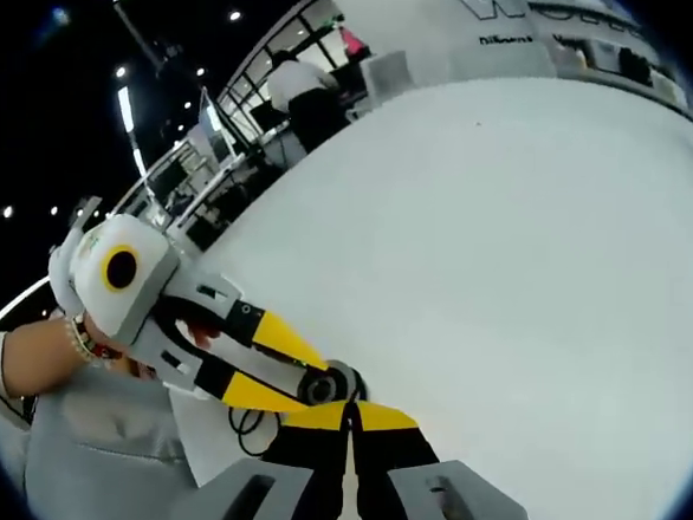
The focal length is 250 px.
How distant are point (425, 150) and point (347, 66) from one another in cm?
279.1

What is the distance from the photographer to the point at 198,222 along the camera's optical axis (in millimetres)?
3272

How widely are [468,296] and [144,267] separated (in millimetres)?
206

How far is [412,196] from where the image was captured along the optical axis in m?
0.260

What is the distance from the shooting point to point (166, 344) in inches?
4.77

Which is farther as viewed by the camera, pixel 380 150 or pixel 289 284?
pixel 380 150

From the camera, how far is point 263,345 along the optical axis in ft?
0.433

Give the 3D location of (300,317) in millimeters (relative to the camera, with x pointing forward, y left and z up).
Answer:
(209, 40, -49)

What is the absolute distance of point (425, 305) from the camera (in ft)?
0.518

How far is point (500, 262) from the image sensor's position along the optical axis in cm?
14.9

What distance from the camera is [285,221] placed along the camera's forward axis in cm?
38.4

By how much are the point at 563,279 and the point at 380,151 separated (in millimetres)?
371

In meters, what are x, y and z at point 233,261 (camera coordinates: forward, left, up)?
(0.383, 0.187, -0.001)

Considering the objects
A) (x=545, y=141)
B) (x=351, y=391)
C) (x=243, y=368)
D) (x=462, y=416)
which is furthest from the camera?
(x=545, y=141)

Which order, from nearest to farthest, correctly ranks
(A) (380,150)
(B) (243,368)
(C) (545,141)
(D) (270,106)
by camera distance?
1. (B) (243,368)
2. (C) (545,141)
3. (A) (380,150)
4. (D) (270,106)

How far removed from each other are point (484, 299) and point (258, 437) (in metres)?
0.183

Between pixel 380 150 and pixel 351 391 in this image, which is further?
pixel 380 150

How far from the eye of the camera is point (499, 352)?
110 mm

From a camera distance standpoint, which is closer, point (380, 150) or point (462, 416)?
point (462, 416)

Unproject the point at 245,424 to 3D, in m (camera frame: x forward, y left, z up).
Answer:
(0.151, 0.080, -0.126)

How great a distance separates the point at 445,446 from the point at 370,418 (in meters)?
0.052

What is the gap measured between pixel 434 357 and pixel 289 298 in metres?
0.152

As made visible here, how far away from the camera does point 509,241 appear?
0.515 feet
